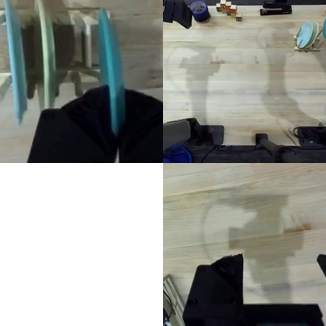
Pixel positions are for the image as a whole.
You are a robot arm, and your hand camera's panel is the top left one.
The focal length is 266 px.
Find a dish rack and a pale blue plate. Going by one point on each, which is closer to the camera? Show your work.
Dish rack: at (75, 29), depth ≈ 30.8 cm
Pale blue plate: at (14, 58), depth ≈ 20.4 cm
Depths: 20.4 < 30.8
Answer: pale blue plate
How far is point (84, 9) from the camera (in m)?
0.297
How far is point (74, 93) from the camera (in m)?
0.333
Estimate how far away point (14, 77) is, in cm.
20.7
